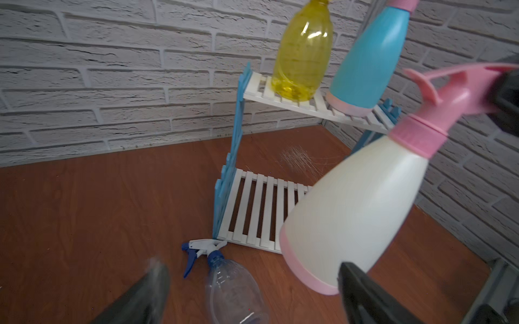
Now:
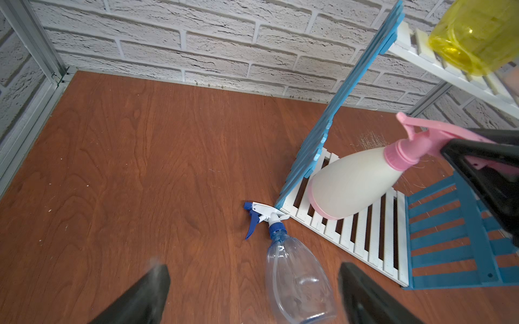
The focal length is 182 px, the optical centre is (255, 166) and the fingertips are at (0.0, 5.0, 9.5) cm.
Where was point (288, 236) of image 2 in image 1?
[225, 260]
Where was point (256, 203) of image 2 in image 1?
[192, 241]
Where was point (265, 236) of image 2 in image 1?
[206, 269]
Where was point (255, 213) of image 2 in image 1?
[192, 250]
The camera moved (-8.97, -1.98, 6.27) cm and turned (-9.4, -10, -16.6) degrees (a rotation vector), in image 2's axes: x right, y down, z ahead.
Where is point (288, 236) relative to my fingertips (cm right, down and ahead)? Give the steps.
Match in image 1: (225, 260)
Lens distortion: small
Corrected for the turn = (225, 260) rotated by (9.4, 10, 16.6) degrees = (238, 217)
Parallax in x = 238 − 288 = -50 px
Pixels from centre = 238 − 255 = -17 px
Depth = (focal length × move right − pixels from centre × move ahead) ÷ parallax = (182 × (-8.97) − (-17) × 6.27) ÷ (-50) = (-1632.54 − (-106.59)) ÷ (-50) = -1525.95 ÷ (-50) = 30.5 cm
Right of the camera ≈ 5.6 cm
Down from the camera ≈ 10.9 cm
From the fingertips = (right, down, depth) − fingertips = (5.6, 10.9, 30.5) − (0.0, 5.0, 9.5) = (5.6, 5.9, 21.0) cm
Between the fingers? no
